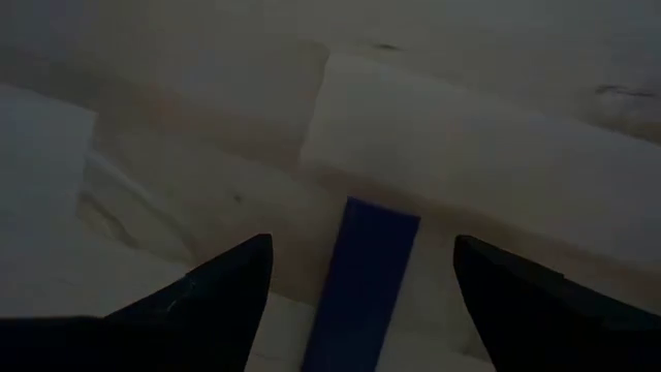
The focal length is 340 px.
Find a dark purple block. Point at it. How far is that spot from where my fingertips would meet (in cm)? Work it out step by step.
Where the fingertips would meet: pixel (365, 244), depth: about 10.9 cm
Dark purple block: pixel (368, 279), depth: about 12.1 cm
Forward = object depth - fingertip depth = 12.1 - 10.9 = 1.2 cm
Right of the fingertips: about 0.2 cm
Down from the fingertips: about 1.5 cm
Straight-line distance = sqrt(forward^2 + right^2 + down^2) = sqrt(1.2^2 + 0.2^2 + 1.5^2) = 1.9 cm
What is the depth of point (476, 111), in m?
0.115
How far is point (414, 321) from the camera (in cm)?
12.3
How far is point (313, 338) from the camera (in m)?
0.124
